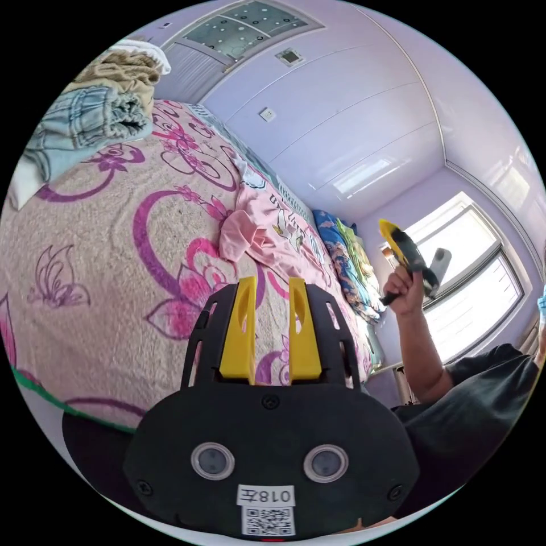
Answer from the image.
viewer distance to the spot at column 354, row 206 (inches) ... 65.3
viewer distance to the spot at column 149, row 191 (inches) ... 6.6
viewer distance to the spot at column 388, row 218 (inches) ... 61.1
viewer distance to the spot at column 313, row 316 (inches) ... 3.4
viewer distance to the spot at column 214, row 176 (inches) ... 14.4
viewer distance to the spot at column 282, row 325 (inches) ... 11.2
